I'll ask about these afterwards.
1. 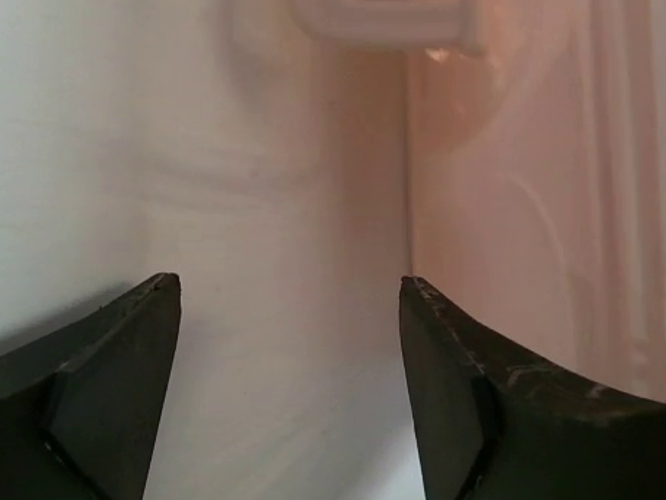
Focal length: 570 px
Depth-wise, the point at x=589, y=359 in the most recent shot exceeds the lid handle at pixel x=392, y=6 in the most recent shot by five centimetres.
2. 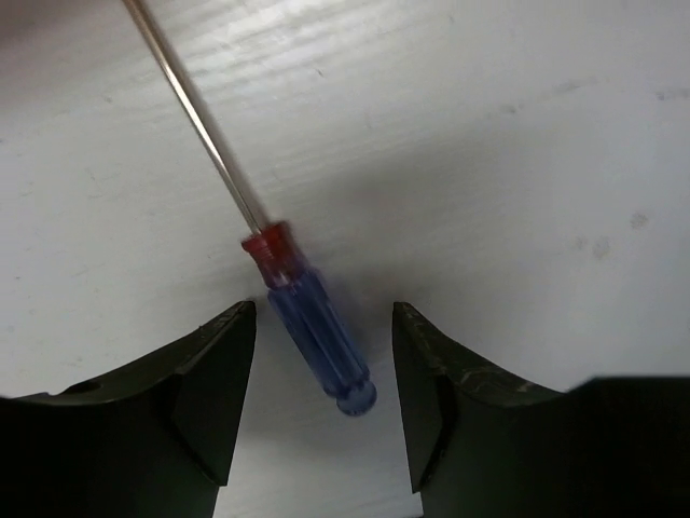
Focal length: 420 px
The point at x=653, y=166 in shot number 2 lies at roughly fourteen centimetres from the camera.
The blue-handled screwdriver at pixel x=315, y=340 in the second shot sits fourteen centimetres from the camera.
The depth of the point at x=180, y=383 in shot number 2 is eight centimetres.
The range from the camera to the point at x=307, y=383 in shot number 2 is sixteen centimetres.
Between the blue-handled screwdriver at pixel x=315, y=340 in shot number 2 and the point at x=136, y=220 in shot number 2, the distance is seven centimetres.
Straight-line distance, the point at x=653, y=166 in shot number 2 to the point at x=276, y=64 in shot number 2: thirteen centimetres.
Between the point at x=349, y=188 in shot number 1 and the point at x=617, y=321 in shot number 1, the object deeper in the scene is the point at x=349, y=188 in shot number 1.
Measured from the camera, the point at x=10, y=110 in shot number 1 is eleven centimetres away.
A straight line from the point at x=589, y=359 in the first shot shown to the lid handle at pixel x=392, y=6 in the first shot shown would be sixteen centimetres long.
